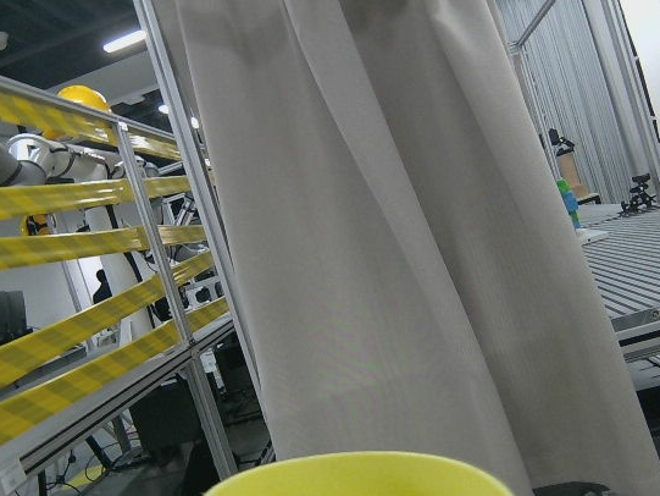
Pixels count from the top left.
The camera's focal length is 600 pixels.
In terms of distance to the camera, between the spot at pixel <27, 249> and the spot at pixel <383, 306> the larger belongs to the spot at pixel <27, 249>.
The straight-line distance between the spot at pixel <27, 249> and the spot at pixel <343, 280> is 1083 mm.
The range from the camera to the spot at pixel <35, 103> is 1543 mm.
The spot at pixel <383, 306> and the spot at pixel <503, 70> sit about 253 mm from each other.
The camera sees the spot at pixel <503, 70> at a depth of 557 mm.
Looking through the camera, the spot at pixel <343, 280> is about 608 mm away.
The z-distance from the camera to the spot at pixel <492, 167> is 565 mm.
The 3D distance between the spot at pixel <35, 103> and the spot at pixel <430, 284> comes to 1339 mm.
